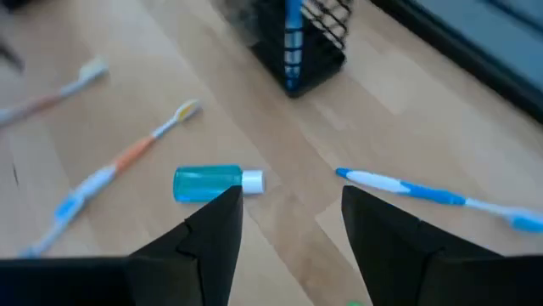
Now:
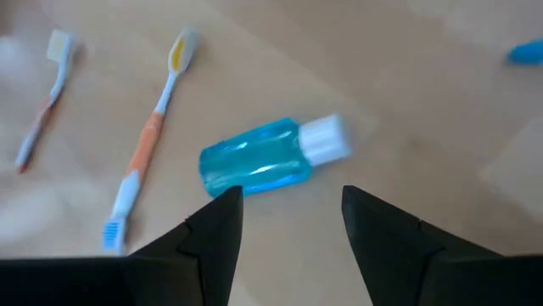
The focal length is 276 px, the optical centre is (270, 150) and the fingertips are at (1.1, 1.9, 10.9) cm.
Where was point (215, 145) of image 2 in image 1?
[189, 167]
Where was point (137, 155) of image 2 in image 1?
[123, 156]
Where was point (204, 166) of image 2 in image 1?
[179, 177]
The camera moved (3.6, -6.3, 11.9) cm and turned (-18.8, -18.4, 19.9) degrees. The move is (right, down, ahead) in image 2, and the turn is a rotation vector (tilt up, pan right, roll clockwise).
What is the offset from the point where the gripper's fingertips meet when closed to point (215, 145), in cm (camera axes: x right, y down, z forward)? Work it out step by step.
Same point in image 1: (189, 167)
Lens distortion: small
Without the rotation = (189, 167) rotated by (18.8, 18.4, -19.9) degrees = (273, 88)
Disparity in x = 273 - 215 = 58 px
Pixels from centre = 273 - 270 = 3 px
Depth = (focal length * move right - pixels from centre * move ahead) / disparity = (276 * 3.6 - 3 * 11.9) / 58 = (993.6 - 35.7) / 58 = 957.9 / 58 = 16.5 cm
Right of the camera = (x - centre x) * depth / focal length = (215 - 270) * 16.5 / 276 = -3.3 cm
Down from the camera = (y - centre y) * depth / focal length = (145 - 150) * 16.5 / 276 = -0.3 cm
From the fingertips = (right, down, depth) - fingertips = (-3.3, -0.3, 16.5) - (1.1, 1.9, 10.9) = (-4.4, -2.2, 5.6) cm
Would closing now pinch that exact spot? no
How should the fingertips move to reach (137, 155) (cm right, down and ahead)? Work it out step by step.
Same point in image 1: (123, 156)
Lens distortion: small
Without the rotation = (123, 156) rotated by (18.8, 18.4, -19.9) degrees = (215, 100)
Disparity in x = 215 - 137 = 78 px
Pixels from centre = 215 - 270 = -55 px
Depth = (focal length * move right - pixels from centre * move ahead) / disparity = (276 * 3.6 - (-55) * 11.9) / 78 = (993.6 - (-654.5)) / 78 = 1648.1 / 78 = 21.1 cm
Right of the camera = (x - centre x) * depth / focal length = (137 - 270) * 21.1 / 276 = -10.2 cm
Down from the camera = (y - centre y) * depth / focal length = (155 - 150) * 21.1 / 276 = 0.4 cm
From the fingertips = (right, down, depth) - fingertips = (-10.2, 0.4, 21.1) - (1.1, 1.9, 10.9) = (-11.3, -1.5, 10.2) cm
Would closing now pinch that exact spot? no
